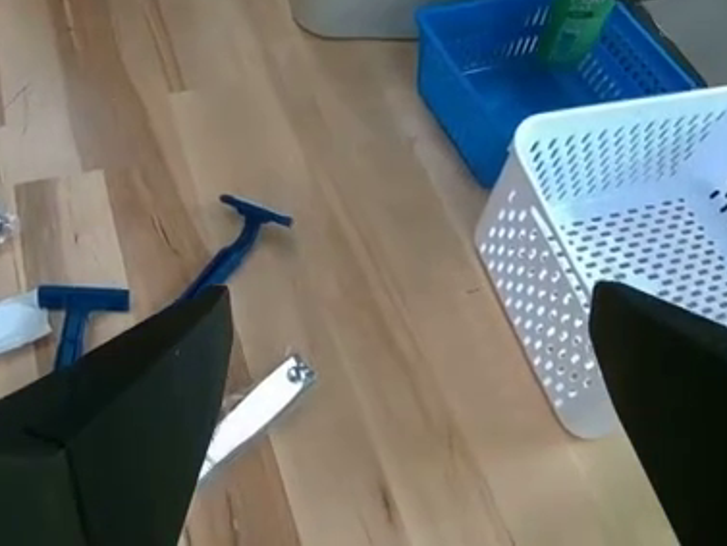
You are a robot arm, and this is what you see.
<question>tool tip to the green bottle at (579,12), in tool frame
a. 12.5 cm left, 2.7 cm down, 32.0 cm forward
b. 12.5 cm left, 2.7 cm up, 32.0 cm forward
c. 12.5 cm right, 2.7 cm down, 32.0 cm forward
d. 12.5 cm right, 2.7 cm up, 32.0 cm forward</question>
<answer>d</answer>
